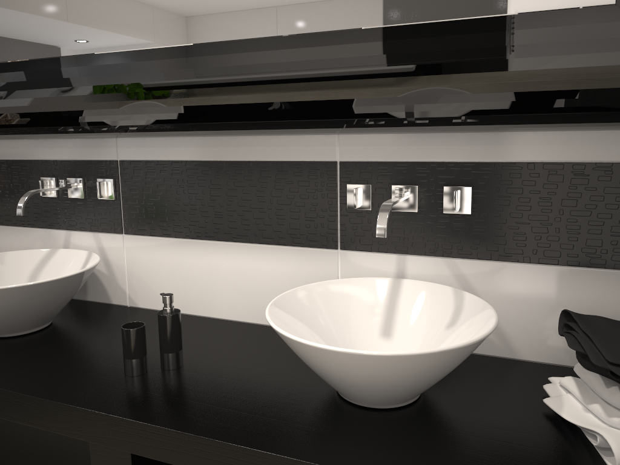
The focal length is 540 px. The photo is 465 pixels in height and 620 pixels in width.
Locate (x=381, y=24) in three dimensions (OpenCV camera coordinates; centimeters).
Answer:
(17, -45, 127)

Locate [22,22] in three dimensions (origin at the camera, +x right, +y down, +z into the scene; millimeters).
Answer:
(-916, -614, 1708)

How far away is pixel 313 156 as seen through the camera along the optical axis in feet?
5.48

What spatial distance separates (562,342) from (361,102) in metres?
0.86

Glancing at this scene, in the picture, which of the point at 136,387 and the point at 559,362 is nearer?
the point at 136,387

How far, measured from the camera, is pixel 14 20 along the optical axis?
172cm

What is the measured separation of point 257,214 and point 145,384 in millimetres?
636

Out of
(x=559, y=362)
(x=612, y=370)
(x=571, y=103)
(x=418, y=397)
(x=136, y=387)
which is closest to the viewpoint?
(x=612, y=370)

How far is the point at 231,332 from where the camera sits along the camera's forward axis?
5.78 feet

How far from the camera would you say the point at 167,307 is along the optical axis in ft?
4.85

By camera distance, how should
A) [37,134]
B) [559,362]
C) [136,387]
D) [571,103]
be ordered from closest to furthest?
1. [571,103]
2. [136,387]
3. [559,362]
4. [37,134]

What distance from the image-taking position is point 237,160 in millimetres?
1783

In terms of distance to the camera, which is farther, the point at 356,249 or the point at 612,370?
the point at 356,249

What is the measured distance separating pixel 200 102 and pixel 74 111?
489 mm

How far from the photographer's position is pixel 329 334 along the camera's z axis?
1.47 m

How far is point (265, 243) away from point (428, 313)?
1.94 feet

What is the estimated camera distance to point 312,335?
1.42 metres

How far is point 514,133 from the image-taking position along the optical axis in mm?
1439

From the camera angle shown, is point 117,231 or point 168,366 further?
point 117,231

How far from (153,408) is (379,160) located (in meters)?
0.91

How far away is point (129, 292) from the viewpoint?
2.04 m

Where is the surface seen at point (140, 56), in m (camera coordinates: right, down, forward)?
(-0.49, -0.46, 1.56)

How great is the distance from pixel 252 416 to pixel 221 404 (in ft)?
0.32
